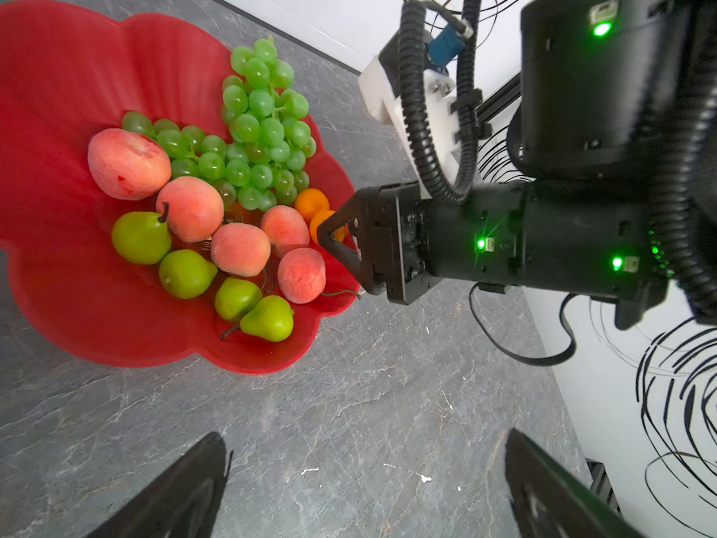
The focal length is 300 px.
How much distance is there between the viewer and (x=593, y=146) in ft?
0.37

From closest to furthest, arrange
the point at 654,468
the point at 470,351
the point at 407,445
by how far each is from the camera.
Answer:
the point at 407,445, the point at 470,351, the point at 654,468

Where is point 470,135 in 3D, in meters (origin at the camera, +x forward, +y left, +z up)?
(0.177, -0.066, 0.074)

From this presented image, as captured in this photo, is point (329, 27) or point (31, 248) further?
point (329, 27)

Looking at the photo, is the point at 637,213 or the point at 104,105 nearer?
the point at 637,213

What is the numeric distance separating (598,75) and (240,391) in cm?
25.8

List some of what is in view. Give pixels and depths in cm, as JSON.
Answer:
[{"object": "fruit bowl", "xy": [57, 84], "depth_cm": 18.7}]

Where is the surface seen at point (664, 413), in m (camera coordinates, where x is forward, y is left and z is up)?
(0.498, -0.526, -0.232)

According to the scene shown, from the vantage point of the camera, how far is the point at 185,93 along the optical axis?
9.78 inches

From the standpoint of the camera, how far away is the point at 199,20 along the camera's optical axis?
31.8cm

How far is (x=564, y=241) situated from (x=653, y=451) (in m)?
0.65

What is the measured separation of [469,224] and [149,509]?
0.16 m

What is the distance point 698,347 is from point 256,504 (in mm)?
672

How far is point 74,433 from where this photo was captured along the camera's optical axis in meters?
0.17

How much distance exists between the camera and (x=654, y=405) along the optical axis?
1.664 feet

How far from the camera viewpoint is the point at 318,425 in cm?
25.3

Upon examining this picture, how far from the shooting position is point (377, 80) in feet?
0.62

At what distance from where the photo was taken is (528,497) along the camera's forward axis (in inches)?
3.14
